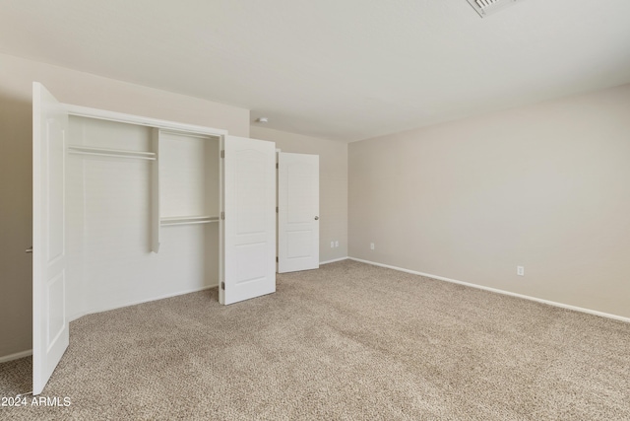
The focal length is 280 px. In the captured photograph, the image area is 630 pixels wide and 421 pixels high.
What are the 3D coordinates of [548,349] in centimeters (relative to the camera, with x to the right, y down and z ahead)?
(199, 118, 238)

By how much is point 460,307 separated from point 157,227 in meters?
3.63

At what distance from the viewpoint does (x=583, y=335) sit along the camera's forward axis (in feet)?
8.62

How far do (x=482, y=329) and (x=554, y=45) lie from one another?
253 cm

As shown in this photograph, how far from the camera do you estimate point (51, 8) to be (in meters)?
1.78

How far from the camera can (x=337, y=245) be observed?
584 cm

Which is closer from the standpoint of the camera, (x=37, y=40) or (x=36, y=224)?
(x=36, y=224)

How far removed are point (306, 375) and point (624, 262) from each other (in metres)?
3.51

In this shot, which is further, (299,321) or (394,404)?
(299,321)

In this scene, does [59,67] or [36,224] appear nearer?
[36,224]

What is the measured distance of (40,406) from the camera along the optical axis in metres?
1.72

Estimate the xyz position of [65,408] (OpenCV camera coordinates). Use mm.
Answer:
(-1522, 1207, 1701)

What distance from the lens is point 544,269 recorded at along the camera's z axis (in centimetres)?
344

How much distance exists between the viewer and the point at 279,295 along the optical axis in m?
3.69

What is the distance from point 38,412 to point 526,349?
3.53m

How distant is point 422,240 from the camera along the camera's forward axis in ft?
15.4

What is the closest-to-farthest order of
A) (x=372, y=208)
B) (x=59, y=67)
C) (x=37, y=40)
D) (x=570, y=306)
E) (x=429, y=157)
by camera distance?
(x=37, y=40) < (x=59, y=67) < (x=570, y=306) < (x=429, y=157) < (x=372, y=208)

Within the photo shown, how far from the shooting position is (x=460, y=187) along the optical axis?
4230 mm

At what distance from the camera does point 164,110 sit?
10.4 ft

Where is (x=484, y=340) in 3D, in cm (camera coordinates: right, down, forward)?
(154, 118, 253)

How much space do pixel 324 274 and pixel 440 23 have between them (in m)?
3.74

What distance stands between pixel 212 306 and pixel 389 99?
10.6 feet

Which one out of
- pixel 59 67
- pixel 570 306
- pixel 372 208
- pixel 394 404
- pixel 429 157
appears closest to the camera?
pixel 394 404
